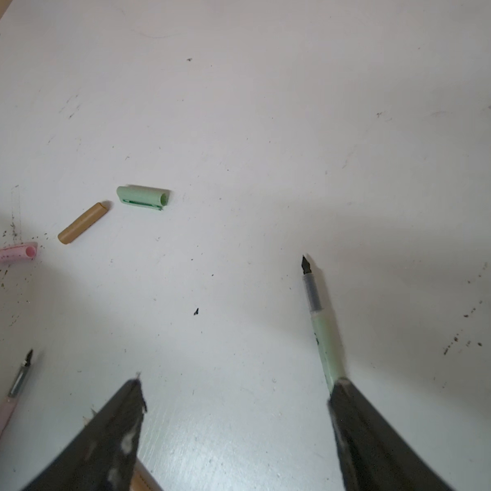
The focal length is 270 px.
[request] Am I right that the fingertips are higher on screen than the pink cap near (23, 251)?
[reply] no
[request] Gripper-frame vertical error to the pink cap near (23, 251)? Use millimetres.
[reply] down: 59 millimeters
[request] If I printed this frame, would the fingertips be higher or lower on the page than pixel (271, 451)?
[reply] higher
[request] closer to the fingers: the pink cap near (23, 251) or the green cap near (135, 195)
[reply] the green cap
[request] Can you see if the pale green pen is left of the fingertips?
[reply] no
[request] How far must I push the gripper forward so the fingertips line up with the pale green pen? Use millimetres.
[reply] approximately 73 millimeters
